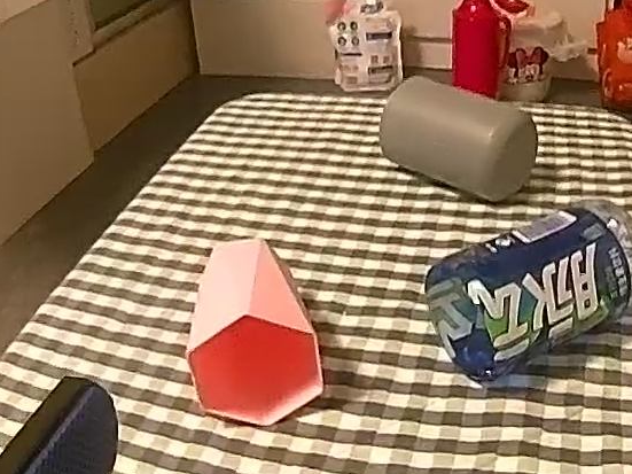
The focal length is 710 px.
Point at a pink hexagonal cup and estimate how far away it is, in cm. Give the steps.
Location: (252, 351)
Edges: (187, 353), (306, 315)
Apparent size = sqrt((306 - 187)**2 + (353 - 315)**2) = 125 px
True size ~ 6.0 cm
Depth = focal length * true size / apparent size = 710 * 6.0 / 125 = 34.1 cm
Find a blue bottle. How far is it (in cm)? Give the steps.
Location: (532, 289)
Edges: (517, 229), (564, 341)
Apparent size = sqrt((564 - 517)**2 + (341 - 229)**2) = 121 px
True size ~ 6.3 cm
Depth = focal length * true size / apparent size = 710 * 6.3 / 121 = 37.0 cm
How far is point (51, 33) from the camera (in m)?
1.474
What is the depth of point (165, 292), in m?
0.432
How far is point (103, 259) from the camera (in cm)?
46.3
